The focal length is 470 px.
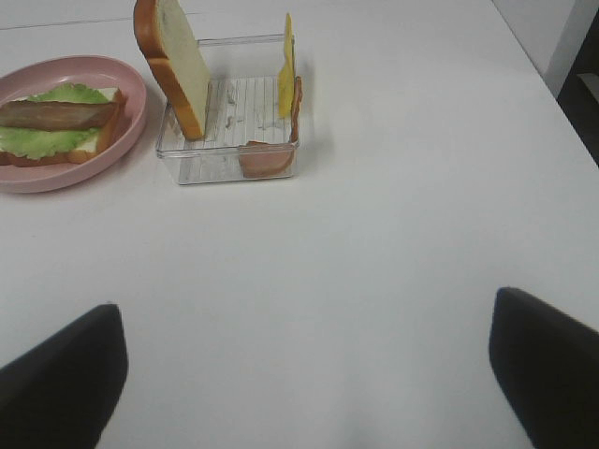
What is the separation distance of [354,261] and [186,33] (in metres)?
0.30

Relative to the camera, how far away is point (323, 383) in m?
0.33

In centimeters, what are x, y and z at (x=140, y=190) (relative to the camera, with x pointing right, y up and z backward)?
(-15.5, 1.7, -45.9)

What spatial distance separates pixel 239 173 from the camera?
446 millimetres

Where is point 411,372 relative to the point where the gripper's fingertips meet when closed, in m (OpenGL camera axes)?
(0.078, -0.084, -0.209)

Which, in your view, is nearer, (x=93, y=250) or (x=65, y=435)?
(x=65, y=435)

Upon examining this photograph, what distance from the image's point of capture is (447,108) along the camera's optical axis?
0.51 m

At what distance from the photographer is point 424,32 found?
606 mm

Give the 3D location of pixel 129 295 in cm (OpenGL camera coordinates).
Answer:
(-13.8, -7.2, -38.3)

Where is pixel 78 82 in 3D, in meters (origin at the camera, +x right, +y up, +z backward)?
(-0.266, 0.150, -0.567)

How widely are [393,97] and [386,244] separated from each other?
203 mm

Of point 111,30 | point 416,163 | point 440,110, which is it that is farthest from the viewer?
point 111,30

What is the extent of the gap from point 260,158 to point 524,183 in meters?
0.24

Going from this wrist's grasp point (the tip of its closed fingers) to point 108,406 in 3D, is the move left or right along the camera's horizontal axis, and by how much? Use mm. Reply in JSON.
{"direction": "left", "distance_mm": 45}

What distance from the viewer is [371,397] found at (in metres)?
0.32

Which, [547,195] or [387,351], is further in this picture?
[547,195]

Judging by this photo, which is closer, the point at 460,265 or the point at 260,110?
the point at 460,265

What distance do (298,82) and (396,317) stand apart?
0.27m

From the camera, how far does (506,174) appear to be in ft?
1.45

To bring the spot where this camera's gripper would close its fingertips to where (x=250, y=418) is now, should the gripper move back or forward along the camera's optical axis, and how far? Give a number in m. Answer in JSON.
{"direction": "forward", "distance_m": 0.196}

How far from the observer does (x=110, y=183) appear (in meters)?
0.47

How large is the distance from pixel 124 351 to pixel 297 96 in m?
0.39

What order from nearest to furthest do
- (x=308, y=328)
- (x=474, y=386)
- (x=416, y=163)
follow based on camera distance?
1. (x=474, y=386)
2. (x=308, y=328)
3. (x=416, y=163)

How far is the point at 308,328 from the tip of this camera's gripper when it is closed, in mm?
242

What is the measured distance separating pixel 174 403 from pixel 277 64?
39.1cm

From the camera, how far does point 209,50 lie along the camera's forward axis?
0.55m

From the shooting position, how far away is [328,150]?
1.573ft
